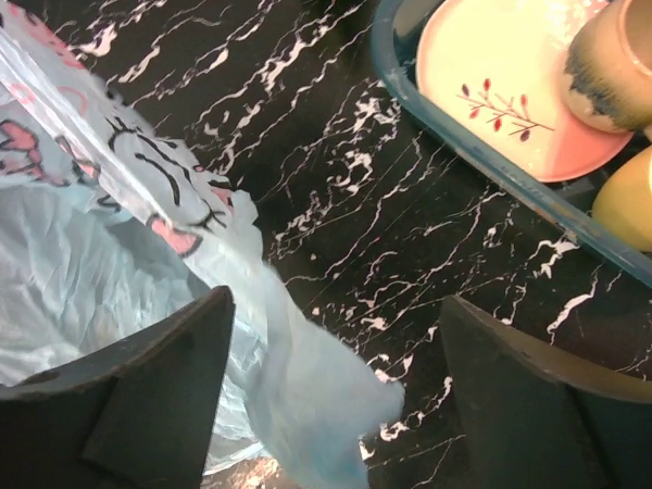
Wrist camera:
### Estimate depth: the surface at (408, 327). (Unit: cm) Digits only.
37.0

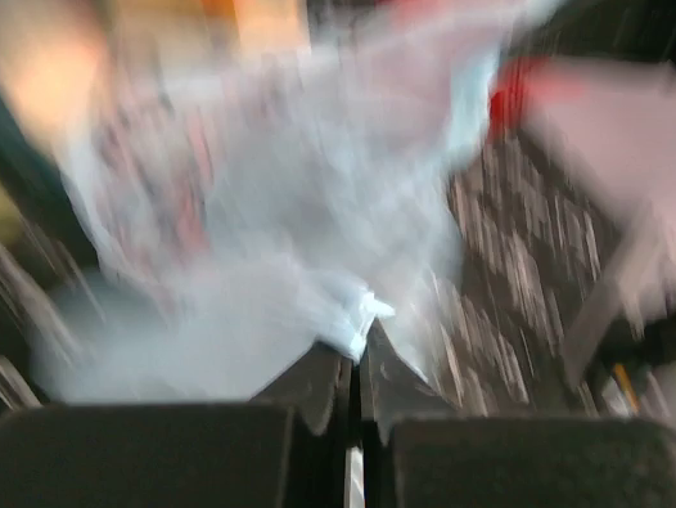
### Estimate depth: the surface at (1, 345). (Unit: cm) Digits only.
44.0

